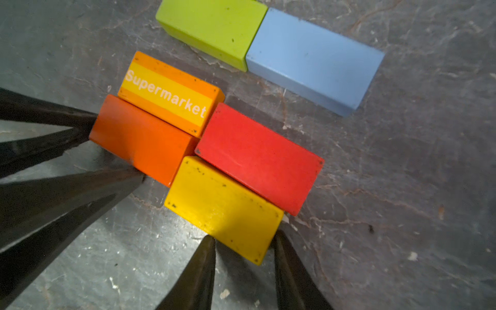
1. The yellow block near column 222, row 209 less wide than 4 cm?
Yes
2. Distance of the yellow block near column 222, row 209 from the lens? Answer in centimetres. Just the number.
9.0
